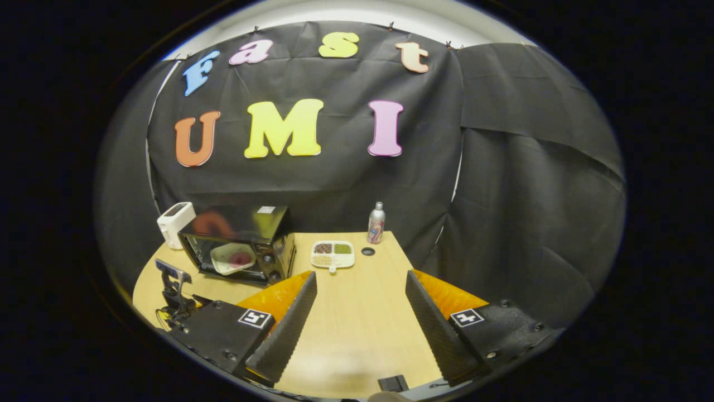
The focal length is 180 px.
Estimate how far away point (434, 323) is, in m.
0.074
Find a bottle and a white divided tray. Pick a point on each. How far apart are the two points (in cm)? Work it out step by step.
Bottle: pixel (377, 216), depth ~ 69.9 cm
White divided tray: pixel (326, 260), depth ~ 58.9 cm
Gap across the image ~ 25.3 cm
Depth gap = 69.9 - 58.9 = 11.0 cm
Straight-line distance = sqrt(gap across the image**2 + depth gap**2) = sqrt(25.3**2 + 11.0**2) = 27.6 cm
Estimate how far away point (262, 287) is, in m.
0.442
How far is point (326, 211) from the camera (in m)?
0.860
